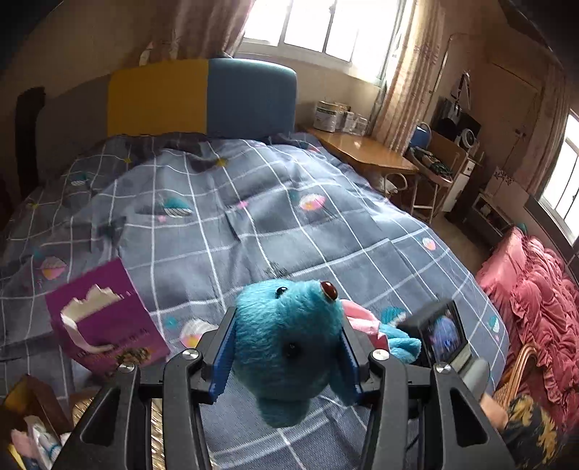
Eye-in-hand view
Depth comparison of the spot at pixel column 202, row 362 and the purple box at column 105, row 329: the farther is the purple box at column 105, row 329.
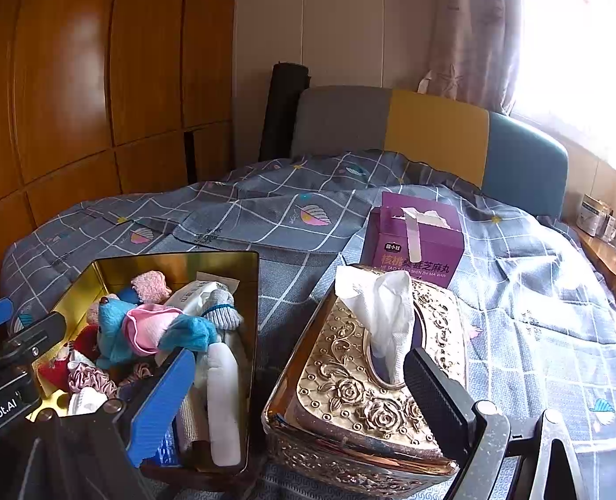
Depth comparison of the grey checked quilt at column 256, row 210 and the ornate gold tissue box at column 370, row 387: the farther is the grey checked quilt.
